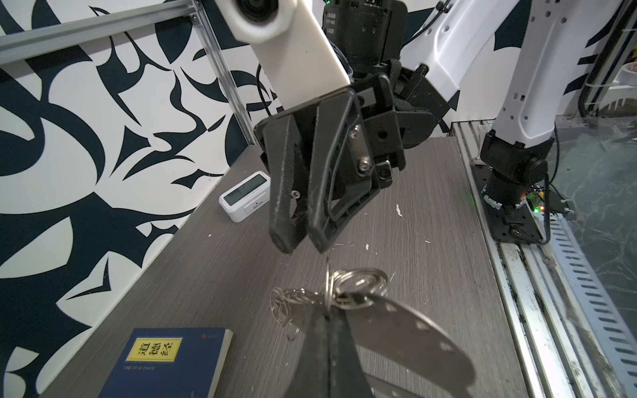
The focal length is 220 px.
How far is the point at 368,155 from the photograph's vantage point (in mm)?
142

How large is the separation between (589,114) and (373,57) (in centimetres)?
74.1

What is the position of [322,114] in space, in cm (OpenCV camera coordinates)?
(-0.3, -3.9, 12.5)

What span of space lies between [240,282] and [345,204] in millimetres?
400

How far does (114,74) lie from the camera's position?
48.3 cm

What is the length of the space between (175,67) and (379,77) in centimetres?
70.2

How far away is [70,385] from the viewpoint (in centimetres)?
36.8

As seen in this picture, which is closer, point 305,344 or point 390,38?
point 305,344

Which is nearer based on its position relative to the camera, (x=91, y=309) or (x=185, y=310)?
(x=185, y=310)

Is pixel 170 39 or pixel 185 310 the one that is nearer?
pixel 185 310

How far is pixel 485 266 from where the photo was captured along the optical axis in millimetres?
374

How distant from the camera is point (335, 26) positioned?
7.14 inches

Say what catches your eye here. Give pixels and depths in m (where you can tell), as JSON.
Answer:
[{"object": "keyring", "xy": [359, 287]}, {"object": "table", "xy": [430, 262], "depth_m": 0.397}]

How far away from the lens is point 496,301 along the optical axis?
335 millimetres

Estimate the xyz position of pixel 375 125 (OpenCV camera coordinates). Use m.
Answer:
(0.033, -0.041, 0.150)

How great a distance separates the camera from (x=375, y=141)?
0.154 meters

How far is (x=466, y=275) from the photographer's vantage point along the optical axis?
14.55 inches

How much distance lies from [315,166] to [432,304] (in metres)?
0.344
